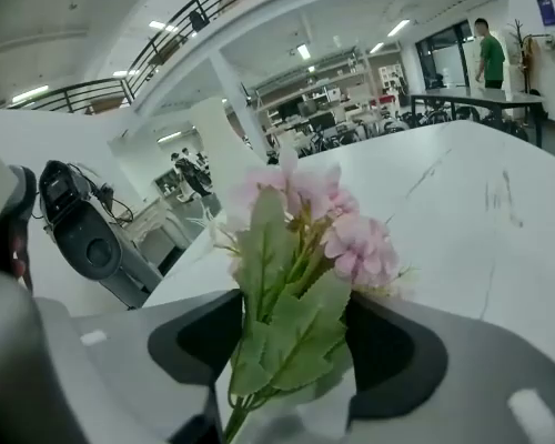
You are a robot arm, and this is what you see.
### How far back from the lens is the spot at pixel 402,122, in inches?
Roughly 56.8 inches.

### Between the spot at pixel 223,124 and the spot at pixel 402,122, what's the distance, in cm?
219.6 centimeters

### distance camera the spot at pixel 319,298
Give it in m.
Maybe 0.084 meters.

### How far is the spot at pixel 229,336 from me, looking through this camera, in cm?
8.9 centimeters or so.

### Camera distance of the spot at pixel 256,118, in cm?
The depth is 247.3 centimeters.

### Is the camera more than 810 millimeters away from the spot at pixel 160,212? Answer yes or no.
yes

